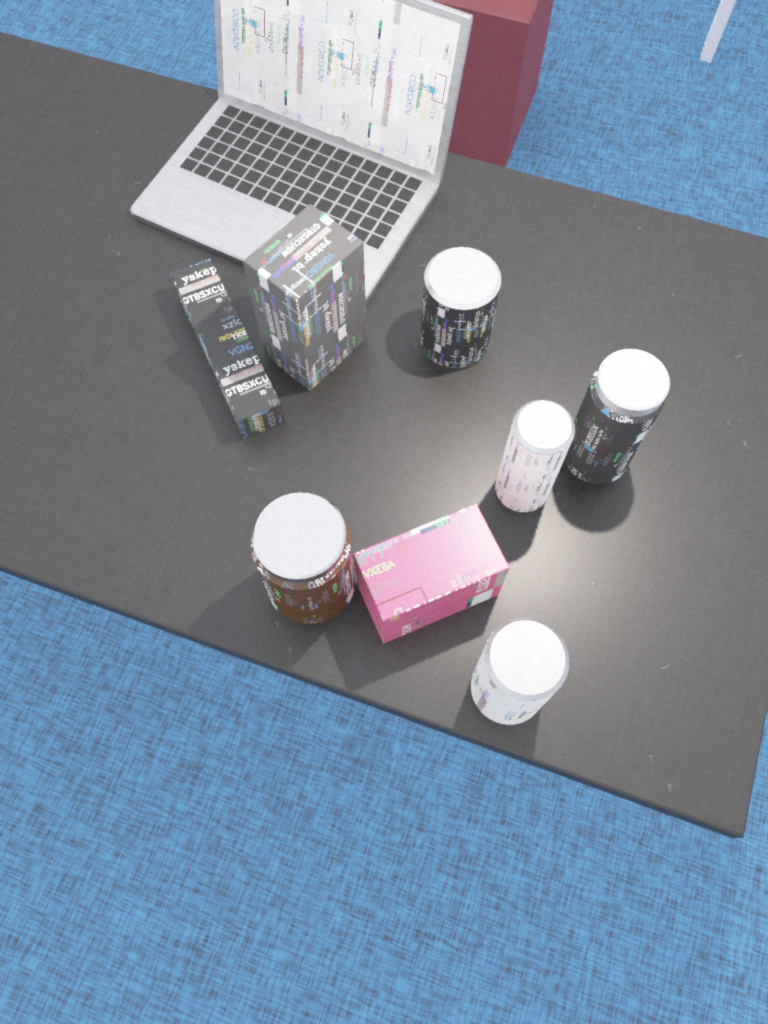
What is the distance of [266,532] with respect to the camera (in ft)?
2.261

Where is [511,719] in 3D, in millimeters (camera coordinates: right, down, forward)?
(109, 178, 727)

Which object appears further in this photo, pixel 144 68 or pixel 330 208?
pixel 144 68

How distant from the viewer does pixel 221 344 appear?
0.868m

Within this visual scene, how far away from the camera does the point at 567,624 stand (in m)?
0.793

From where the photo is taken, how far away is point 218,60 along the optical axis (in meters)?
1.003

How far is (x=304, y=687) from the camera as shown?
5.305 ft

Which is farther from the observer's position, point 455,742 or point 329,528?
point 455,742

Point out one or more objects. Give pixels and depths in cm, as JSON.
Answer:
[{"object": "can", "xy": [534, 455], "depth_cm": 72.2}]

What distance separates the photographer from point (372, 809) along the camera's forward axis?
153.1 cm

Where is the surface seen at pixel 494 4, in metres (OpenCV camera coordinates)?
(0.230, -1.057, 1.766)

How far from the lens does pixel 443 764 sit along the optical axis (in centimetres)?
156.1

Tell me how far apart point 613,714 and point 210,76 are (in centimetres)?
210.7

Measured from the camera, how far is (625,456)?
2.594ft

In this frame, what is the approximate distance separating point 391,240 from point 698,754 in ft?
2.033

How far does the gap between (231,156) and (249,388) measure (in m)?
0.337

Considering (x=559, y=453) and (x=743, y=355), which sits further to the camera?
(x=743, y=355)

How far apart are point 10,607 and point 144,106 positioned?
1034mm
